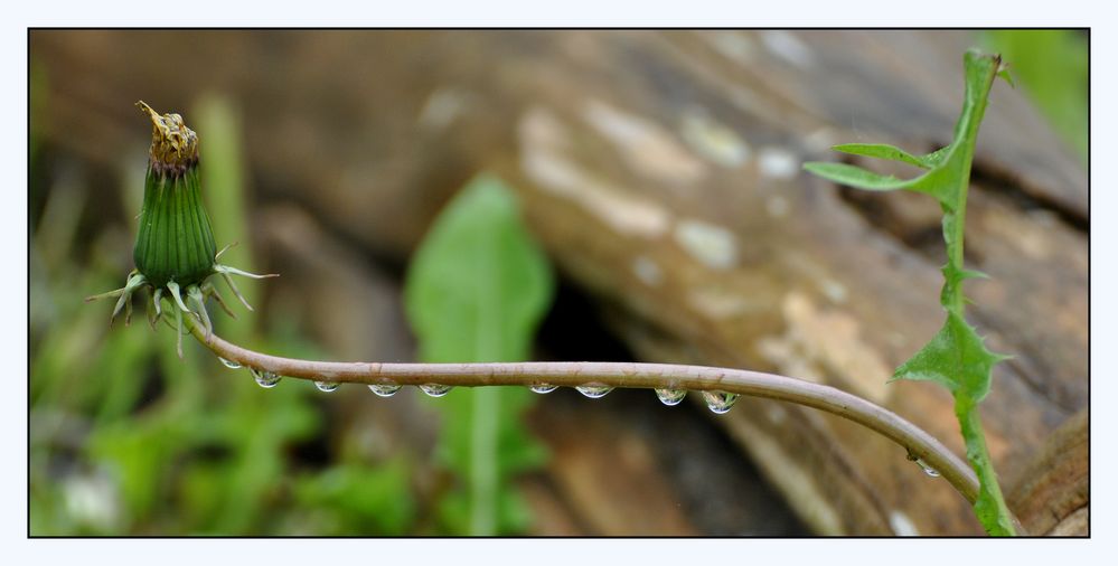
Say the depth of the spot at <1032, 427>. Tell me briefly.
About 0.242 meters from the camera.
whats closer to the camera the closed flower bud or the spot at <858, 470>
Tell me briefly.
The closed flower bud, it seems.
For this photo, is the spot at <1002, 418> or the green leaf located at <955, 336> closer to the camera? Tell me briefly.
The green leaf located at <955, 336>, I think.
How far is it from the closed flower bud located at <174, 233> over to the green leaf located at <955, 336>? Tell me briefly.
Best guess: 0.096 meters.
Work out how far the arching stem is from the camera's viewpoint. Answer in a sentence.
That's 0.159 meters.
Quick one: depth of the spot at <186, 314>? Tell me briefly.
Approximately 0.163 meters.
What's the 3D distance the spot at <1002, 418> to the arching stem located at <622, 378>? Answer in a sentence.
My estimate is 0.113 meters.
